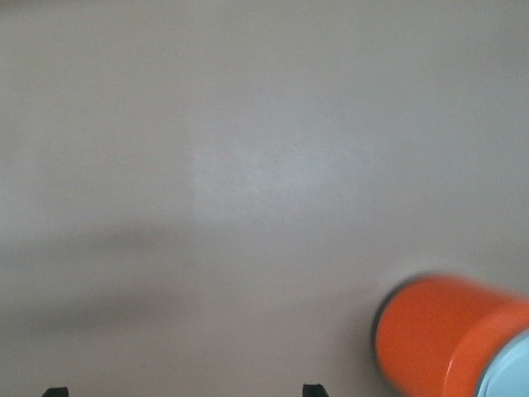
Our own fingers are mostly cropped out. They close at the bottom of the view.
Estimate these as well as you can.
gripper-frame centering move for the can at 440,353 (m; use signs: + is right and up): [0.257, -0.083]
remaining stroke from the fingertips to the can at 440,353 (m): 0.245
